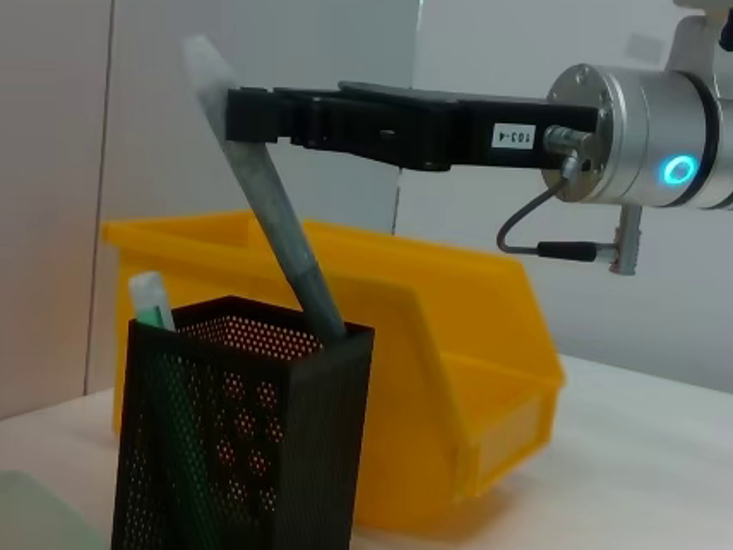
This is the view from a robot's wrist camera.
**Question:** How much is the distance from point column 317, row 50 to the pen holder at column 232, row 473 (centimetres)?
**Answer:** 49.4 cm.

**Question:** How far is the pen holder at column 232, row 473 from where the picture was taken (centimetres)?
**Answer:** 38.1 cm.

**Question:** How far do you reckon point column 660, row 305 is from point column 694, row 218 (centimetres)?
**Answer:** 8.0 cm.

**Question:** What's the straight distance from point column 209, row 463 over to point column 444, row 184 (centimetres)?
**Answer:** 61.8 cm.

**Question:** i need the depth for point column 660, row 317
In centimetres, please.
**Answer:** 91.6 cm.

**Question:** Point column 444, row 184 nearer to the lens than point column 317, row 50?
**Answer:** No.

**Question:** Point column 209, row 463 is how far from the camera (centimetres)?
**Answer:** 38.5 cm.

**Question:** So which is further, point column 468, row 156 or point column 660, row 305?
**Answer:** Point column 660, row 305.

